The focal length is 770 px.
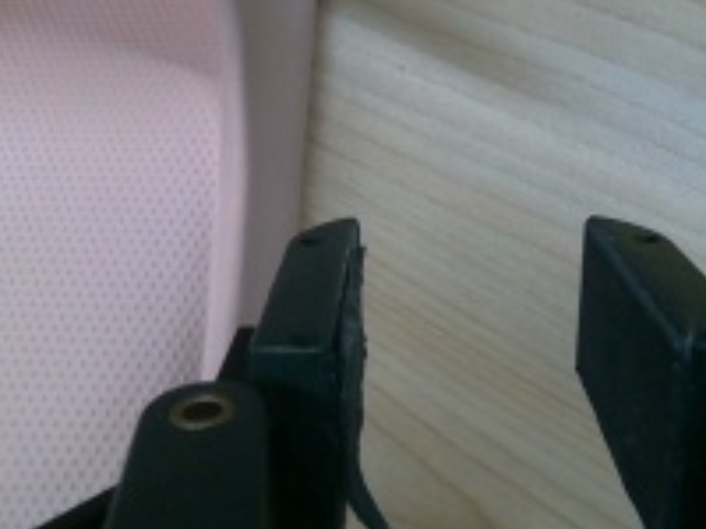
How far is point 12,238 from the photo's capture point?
0.147 metres

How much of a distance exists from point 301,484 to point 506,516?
9.6 cm

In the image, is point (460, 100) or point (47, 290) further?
point (460, 100)

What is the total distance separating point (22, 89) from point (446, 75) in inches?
3.54

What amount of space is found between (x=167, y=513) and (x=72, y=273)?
94 millimetres

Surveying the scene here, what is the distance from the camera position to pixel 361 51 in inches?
7.04

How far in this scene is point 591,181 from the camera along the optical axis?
16.9 cm

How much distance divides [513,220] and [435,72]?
0.129ft

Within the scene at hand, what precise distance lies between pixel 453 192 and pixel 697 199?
5.4cm

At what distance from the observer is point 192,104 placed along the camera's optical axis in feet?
0.493

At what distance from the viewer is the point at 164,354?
0.142m

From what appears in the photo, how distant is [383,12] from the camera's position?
180mm

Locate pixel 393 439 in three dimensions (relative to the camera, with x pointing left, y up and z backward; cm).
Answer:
(-0.9, -3.7, -16.4)

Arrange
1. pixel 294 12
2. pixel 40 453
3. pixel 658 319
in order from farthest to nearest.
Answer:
pixel 294 12
pixel 40 453
pixel 658 319

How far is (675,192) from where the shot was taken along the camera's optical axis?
0.166m

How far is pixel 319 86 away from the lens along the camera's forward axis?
178mm

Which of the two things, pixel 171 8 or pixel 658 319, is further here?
pixel 171 8

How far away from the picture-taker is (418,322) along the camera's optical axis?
167mm

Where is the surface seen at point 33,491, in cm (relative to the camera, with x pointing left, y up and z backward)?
(5.5, -3.9, -13.8)

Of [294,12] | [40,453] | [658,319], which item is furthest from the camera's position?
[294,12]

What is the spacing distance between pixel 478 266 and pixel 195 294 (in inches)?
2.42

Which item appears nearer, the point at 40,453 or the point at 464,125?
the point at 40,453

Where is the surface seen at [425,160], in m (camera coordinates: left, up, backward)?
(-0.017, 0.024, -0.173)
